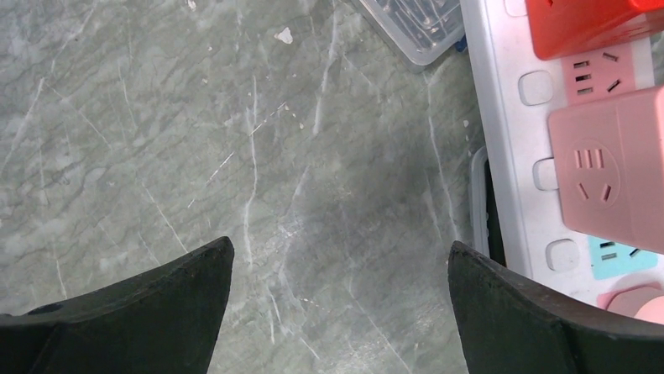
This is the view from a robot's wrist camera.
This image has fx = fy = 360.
To pass between the blue cube socket and the white power strip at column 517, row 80 without going around either, which side of the blue cube socket should the fingers skim past, left or right?
left
From the viewpoint of someone looking back toward the camera, is the blue cube socket left of the white power strip?
yes
For the slowest grab of the plug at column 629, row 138, should the gripper parked at the right or left edge of the picture be used?
left
Measuring the gap starting at the gripper and ending at the plug, which direction would the ruler point, from the camera's view, left or right?
right
